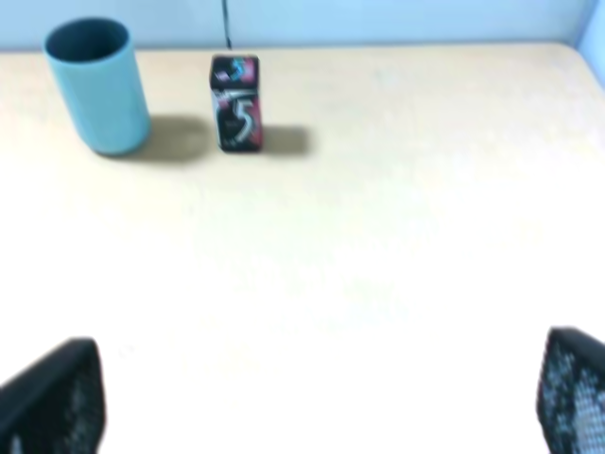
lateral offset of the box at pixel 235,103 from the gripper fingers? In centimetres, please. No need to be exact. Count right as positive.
-6
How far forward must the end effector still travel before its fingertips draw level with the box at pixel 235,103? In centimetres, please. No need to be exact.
41
